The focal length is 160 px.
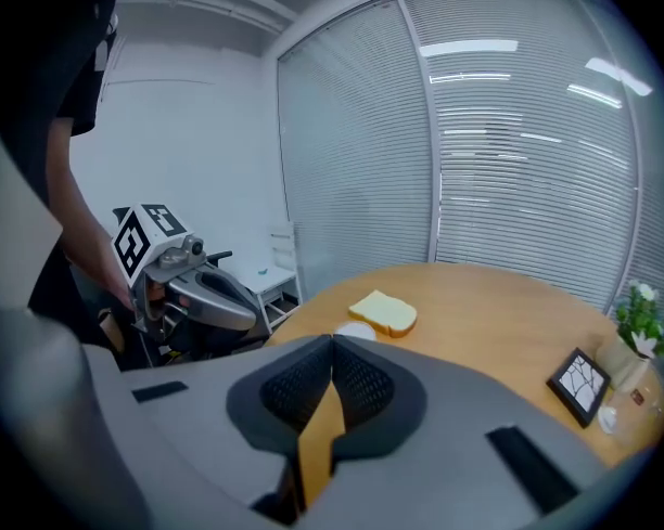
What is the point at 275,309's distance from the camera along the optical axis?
1.485 metres

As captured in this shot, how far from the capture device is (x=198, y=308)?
135mm

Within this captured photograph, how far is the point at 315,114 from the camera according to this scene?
32.55 inches

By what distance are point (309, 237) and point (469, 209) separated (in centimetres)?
102.6

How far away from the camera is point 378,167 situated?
74.7 cm

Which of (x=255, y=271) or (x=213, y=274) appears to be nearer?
(x=213, y=274)

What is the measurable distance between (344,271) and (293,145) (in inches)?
39.67

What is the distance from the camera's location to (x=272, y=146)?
1.135 metres

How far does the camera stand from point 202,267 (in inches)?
7.51

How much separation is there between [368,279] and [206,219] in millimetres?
1255

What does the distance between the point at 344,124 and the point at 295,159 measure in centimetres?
46.3

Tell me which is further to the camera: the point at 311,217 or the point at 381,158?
the point at 311,217

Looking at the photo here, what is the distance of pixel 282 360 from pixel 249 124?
5.657 feet

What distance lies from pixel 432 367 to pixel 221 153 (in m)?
1.585

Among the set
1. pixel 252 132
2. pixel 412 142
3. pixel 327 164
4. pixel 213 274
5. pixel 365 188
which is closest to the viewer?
pixel 213 274

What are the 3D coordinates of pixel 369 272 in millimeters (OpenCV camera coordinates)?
(135, 28, 582)

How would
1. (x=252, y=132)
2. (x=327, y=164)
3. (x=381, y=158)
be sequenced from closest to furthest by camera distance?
1. (x=381, y=158)
2. (x=327, y=164)
3. (x=252, y=132)

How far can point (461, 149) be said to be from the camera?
480 mm

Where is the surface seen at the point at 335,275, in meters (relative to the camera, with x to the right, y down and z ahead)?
(0.028, 0.080, 1.201)

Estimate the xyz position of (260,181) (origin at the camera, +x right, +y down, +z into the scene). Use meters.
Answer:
(-0.631, -0.730, 1.277)

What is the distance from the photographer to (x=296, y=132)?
967mm

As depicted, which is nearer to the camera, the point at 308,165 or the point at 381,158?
the point at 381,158

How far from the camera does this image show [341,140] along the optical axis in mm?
804
